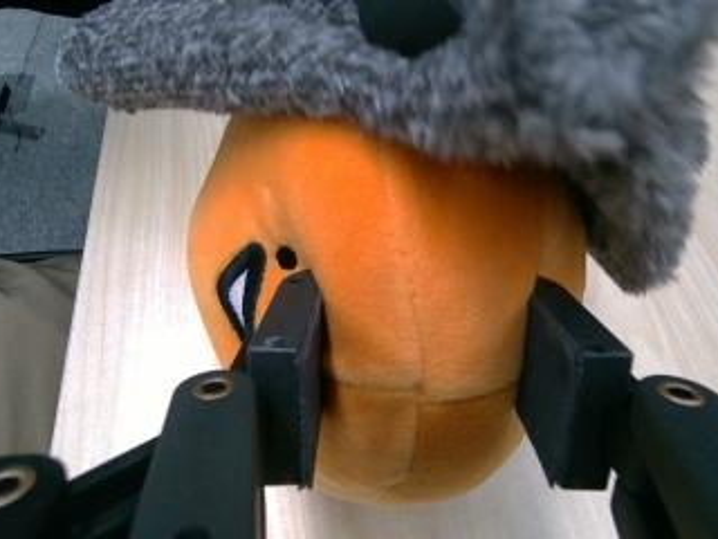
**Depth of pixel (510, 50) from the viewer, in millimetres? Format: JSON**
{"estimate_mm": 70}

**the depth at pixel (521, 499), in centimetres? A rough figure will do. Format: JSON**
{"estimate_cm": 18}

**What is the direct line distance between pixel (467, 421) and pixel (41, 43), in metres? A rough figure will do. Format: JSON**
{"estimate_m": 1.66}

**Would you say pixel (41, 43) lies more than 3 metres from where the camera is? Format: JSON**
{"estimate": false}

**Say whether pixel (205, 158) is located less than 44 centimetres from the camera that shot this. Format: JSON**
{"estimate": true}

